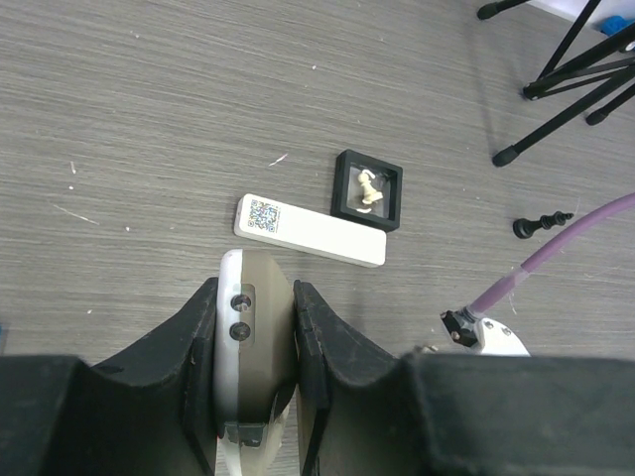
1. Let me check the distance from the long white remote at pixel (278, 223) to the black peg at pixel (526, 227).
About 328 mm
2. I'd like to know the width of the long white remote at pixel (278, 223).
About 39 mm
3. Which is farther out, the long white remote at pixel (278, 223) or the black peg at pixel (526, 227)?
The black peg
